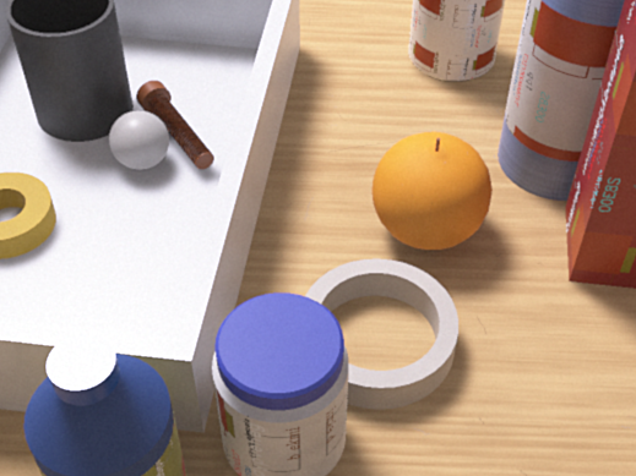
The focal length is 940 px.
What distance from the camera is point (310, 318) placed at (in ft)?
1.615

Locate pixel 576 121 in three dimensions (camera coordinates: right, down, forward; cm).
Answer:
(17.5, -7.9, 63.1)

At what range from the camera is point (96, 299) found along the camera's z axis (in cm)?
62.3

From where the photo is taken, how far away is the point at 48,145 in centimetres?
72.2

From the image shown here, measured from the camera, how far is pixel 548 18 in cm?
59.1

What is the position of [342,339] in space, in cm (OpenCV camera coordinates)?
(1.3, 5.2, 48.5)

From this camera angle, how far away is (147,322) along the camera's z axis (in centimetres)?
61.1

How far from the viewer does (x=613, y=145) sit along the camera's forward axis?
54.2cm

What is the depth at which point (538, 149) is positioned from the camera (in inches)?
26.03

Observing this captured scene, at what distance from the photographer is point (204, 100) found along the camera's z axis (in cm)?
75.7

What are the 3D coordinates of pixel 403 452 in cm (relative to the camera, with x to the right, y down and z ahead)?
(5.0, 12.6, 55.1)

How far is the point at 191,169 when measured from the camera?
0.705 metres
